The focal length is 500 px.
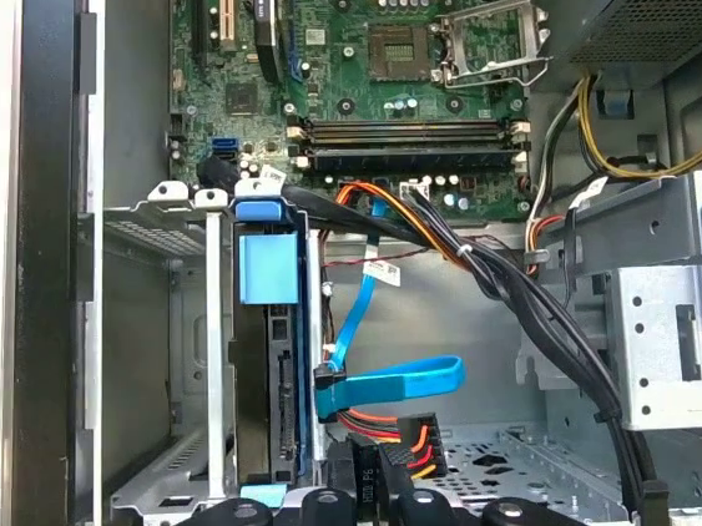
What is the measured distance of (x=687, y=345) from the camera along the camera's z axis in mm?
187

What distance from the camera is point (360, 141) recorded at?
33.1 cm

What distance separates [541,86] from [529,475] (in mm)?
258

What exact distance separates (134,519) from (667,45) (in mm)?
377

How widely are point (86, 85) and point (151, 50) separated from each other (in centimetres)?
13.6

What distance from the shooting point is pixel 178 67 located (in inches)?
13.28

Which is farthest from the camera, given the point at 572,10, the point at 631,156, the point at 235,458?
the point at 631,156

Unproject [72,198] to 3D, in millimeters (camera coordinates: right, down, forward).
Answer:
(-97, -22, 169)

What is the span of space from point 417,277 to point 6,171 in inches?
11.81

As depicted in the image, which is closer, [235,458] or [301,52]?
[235,458]

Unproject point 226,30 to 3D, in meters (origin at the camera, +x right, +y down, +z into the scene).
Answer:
(-0.084, -0.156, 0.330)

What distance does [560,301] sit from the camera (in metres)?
0.281

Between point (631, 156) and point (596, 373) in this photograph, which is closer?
point (596, 373)

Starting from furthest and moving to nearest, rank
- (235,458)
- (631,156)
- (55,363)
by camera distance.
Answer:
1. (631,156)
2. (235,458)
3. (55,363)

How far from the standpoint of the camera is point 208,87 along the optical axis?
336 millimetres

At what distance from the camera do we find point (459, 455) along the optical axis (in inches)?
11.83

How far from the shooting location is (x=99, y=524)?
16.3cm

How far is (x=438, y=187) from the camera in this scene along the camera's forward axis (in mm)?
336

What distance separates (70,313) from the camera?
0.165m

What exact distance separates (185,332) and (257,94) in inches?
6.67

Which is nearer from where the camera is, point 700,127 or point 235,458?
point 235,458

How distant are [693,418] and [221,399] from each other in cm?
17.7

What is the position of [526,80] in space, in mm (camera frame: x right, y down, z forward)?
(118, -123, 338)
